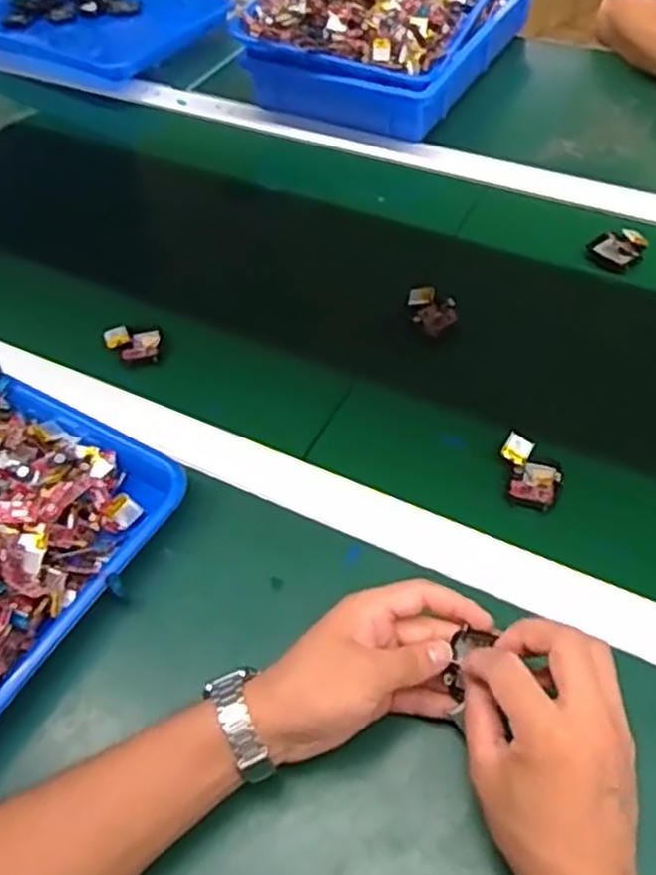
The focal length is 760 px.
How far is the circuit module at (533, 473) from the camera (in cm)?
56.4
